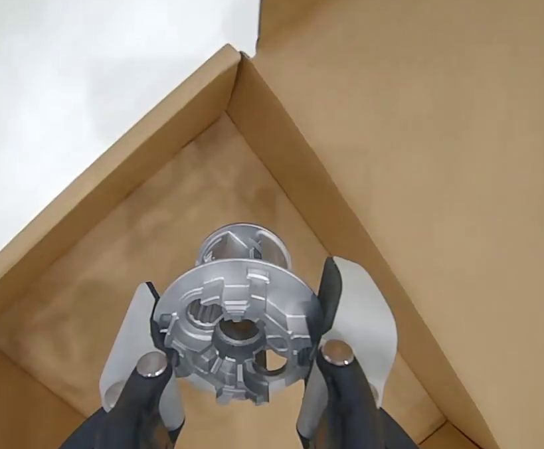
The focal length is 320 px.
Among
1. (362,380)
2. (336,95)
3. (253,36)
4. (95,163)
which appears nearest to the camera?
(362,380)

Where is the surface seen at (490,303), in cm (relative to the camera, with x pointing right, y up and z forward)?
(11.8, -4.3, 17.0)

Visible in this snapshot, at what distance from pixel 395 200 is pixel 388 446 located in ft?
0.368

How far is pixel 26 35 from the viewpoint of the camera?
0.592 ft

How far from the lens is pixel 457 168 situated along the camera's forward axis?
0.151 metres

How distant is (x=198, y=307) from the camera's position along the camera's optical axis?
0.110 metres

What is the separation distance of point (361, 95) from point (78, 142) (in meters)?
0.159

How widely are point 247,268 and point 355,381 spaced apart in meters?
0.048

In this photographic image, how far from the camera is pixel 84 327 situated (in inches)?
7.77

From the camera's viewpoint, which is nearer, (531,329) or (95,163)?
(95,163)

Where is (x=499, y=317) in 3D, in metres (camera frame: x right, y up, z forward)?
(0.125, -0.052, 0.172)

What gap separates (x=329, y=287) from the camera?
10.8 cm

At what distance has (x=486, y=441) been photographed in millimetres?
208

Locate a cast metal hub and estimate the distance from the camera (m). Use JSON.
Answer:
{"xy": [236, 333], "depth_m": 0.110}

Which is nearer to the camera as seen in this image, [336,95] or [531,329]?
[336,95]

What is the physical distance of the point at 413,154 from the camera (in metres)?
0.150

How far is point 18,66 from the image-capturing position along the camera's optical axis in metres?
0.180

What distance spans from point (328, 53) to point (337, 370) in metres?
0.121
